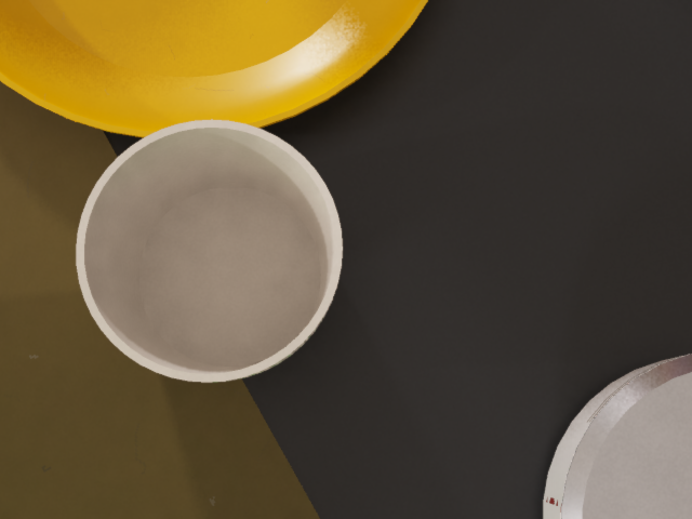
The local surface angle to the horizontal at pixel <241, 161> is 84 degrees.
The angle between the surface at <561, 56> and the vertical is 90 degrees.
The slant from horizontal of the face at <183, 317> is 0 degrees.
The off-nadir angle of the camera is 9 degrees.
